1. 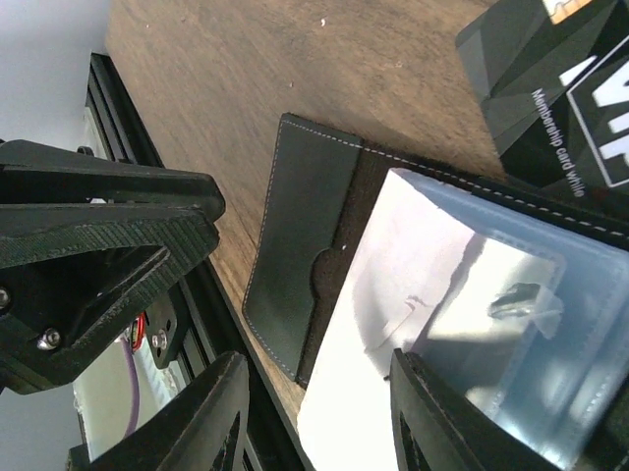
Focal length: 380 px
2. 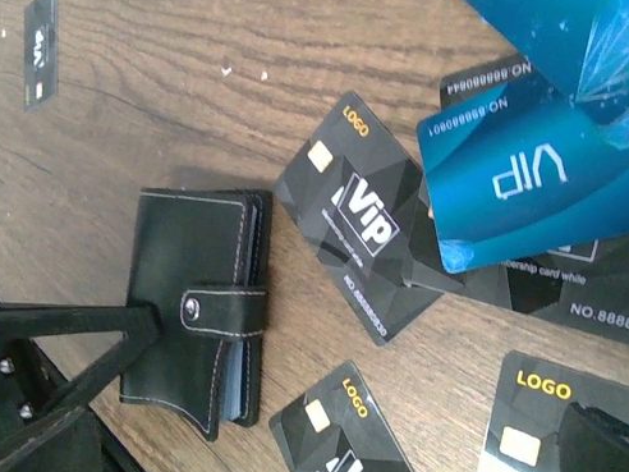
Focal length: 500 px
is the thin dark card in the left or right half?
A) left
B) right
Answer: A
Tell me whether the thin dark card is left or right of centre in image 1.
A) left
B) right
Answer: B
